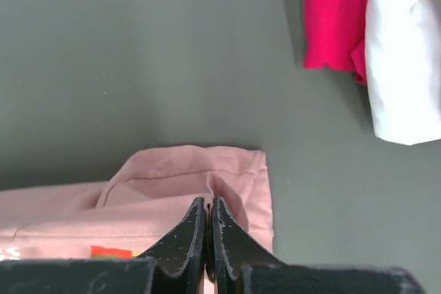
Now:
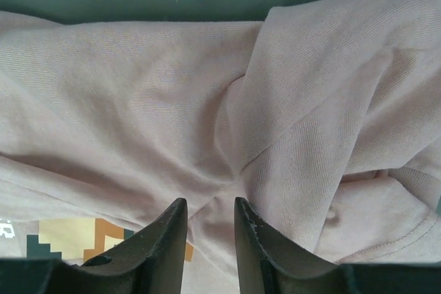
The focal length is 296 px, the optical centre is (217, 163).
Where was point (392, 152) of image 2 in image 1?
hidden
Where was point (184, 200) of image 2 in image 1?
on the gripper
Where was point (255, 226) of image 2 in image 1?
on the gripper
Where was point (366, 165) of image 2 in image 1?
hidden
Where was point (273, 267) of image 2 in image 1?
on the gripper
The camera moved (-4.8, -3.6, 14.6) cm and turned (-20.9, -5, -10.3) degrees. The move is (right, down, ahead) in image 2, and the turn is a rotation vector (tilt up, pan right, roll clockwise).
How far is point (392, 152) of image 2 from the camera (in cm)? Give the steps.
In image 1: hidden, so can't triangulate
Estimated depth ≈ 13.7 cm
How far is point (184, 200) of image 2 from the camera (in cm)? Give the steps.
In image 1: it moves with the camera, so can't triangulate
Estimated depth ≈ 13.7 cm
